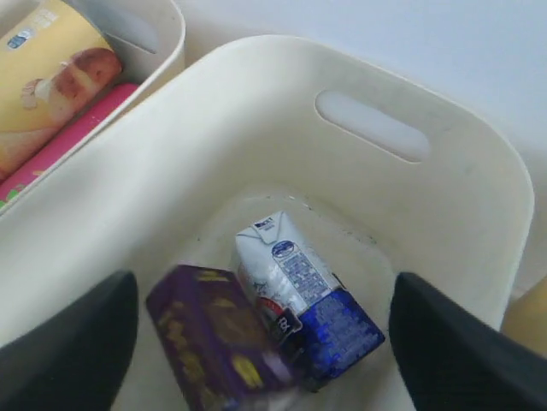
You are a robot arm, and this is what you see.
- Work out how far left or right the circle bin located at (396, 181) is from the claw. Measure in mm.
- About 82 mm right.
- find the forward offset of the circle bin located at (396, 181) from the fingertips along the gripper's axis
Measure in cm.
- Roughly 15.3 cm ahead of the tips.
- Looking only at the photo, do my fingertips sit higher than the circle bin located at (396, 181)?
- No.
